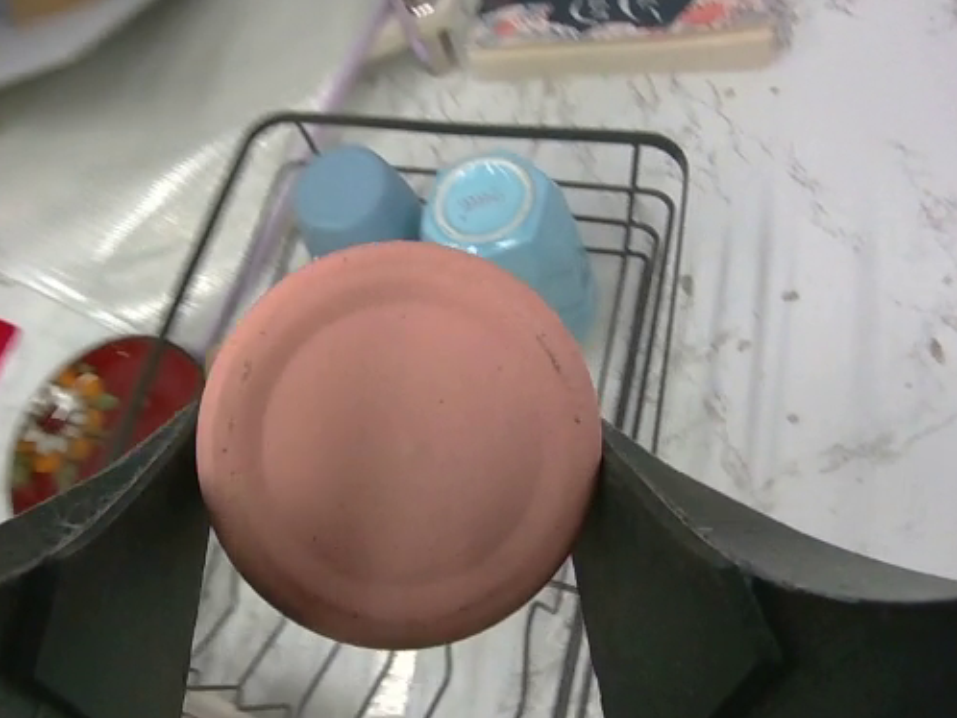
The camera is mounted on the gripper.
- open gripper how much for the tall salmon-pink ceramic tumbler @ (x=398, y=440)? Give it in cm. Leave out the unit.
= 6.0
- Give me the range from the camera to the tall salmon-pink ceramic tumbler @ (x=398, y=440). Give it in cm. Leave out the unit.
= 11.1
